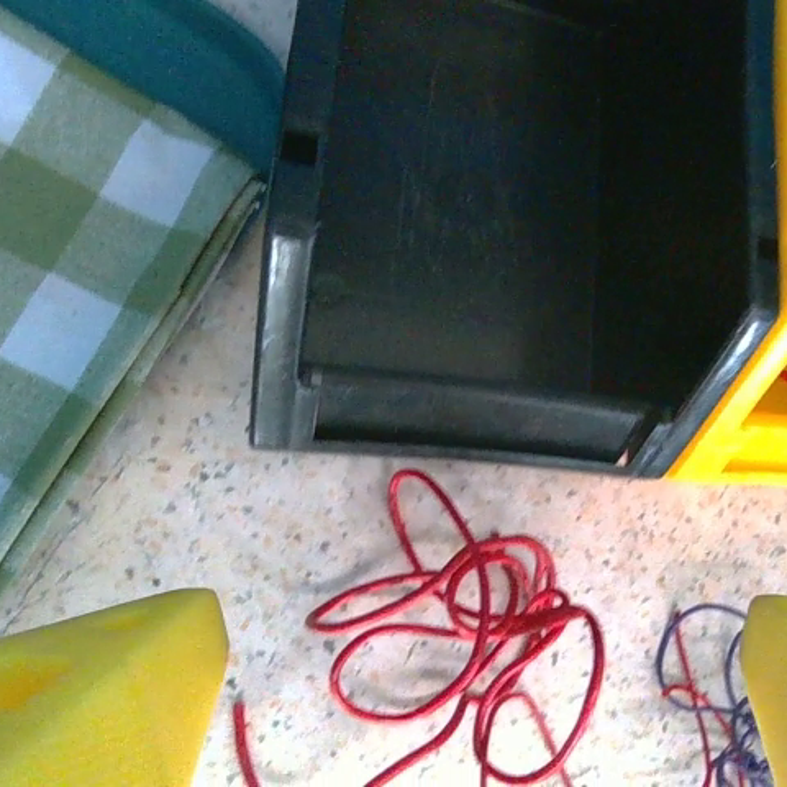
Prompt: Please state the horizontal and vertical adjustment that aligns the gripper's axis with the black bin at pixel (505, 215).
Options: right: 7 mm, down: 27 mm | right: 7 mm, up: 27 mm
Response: right: 7 mm, up: 27 mm

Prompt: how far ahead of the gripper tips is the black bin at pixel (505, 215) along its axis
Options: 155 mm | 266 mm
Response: 155 mm

